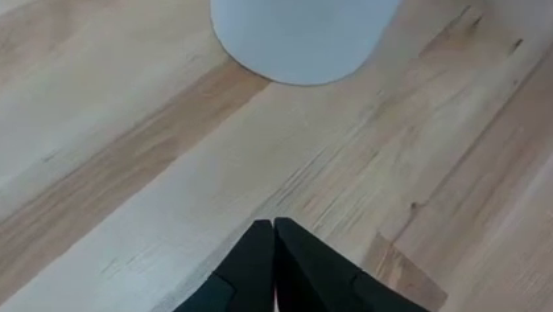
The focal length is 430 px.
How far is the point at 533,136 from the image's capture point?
24.2 cm

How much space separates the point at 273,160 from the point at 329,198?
3.2 centimetres

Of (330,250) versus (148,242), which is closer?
(330,250)

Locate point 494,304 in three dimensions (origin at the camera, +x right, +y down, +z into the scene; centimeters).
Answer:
(9.5, 6.6, 19.7)

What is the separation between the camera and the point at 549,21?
0.286m

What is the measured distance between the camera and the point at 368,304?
0.064 meters

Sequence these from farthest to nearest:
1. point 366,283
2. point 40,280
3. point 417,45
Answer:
point 417,45 > point 40,280 > point 366,283

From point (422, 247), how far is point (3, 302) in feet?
0.598

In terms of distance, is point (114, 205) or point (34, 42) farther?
point (34, 42)

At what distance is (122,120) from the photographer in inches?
8.06

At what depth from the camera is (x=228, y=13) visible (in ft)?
0.697

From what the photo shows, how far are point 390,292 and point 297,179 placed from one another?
0.138 m

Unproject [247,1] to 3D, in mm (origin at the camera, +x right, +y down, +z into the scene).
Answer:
(-14, -70, 196)

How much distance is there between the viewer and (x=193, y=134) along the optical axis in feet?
0.683

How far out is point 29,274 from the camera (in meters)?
0.166

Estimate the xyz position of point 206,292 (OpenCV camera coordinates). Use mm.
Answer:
(-11, 22, 66)

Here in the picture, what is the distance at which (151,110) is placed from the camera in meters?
0.210

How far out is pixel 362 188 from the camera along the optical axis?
0.211m

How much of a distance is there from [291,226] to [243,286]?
3.4cm

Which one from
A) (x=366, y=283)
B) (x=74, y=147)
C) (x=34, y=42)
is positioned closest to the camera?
(x=366, y=283)

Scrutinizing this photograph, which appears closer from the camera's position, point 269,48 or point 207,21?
point 269,48

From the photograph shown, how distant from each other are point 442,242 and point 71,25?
22.0 cm

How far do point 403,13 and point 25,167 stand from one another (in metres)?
0.227
